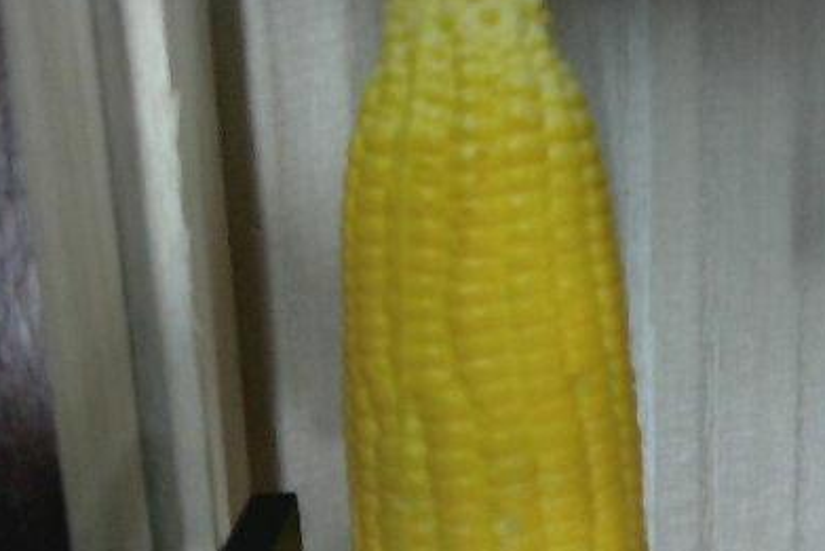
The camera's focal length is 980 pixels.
Prompt: I need the offset from my fingertips to the small bright yellow corn cob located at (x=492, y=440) along my own left/right, up/down and forward/back axes. Answer in cm. Answer in a sentence.
Response: The arm brings its fingertips to the small bright yellow corn cob by translating the gripper 1.4 cm to the left, 2.2 cm up and 2.2 cm back.

